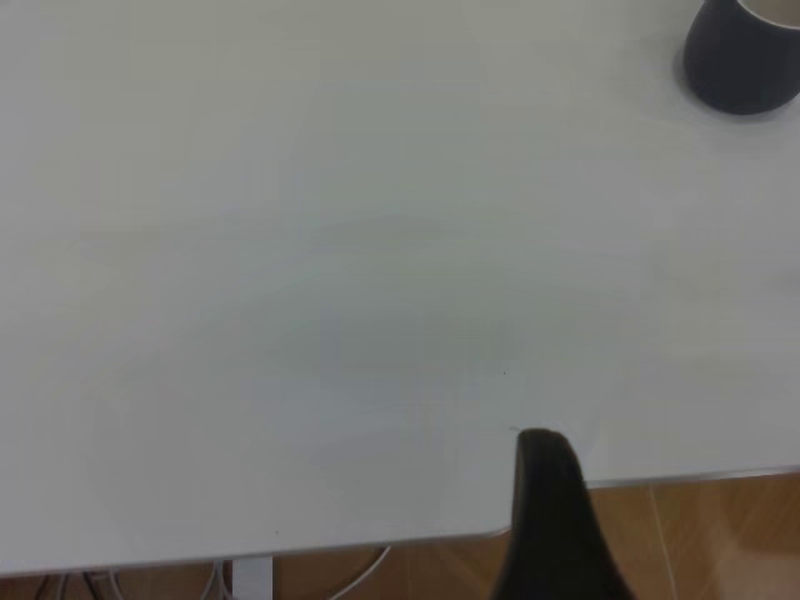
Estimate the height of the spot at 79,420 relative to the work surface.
0.0cm
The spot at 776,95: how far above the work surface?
3.4cm
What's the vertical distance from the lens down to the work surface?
41.5cm
